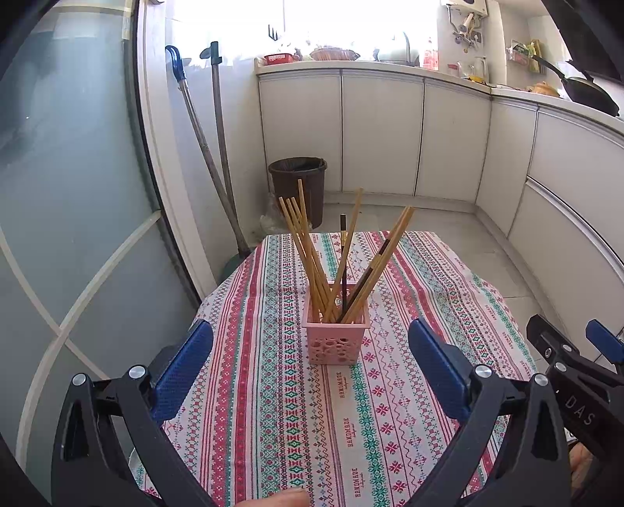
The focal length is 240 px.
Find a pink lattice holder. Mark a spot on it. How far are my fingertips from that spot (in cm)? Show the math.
Where the fingertips would meet: pixel (311, 317), depth: about 13.1 cm
Pink lattice holder: pixel (332, 344), depth: about 28.3 cm
Ahead = object depth - fingertip depth = 28.3 - 13.1 = 15.2 cm
Right of the fingertips: about 2.6 cm
Down from the fingertips: about 7.6 cm
Distance = sqrt(ahead^2 + right^2 + down^2) = sqrt(15.2^2 + 2.6^2 + 7.6^2) = 17.2 cm
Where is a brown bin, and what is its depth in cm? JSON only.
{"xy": [311, 171], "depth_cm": 92.3}
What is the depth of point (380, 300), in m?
0.408
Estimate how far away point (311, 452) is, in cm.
21.5
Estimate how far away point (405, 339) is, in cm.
34.2
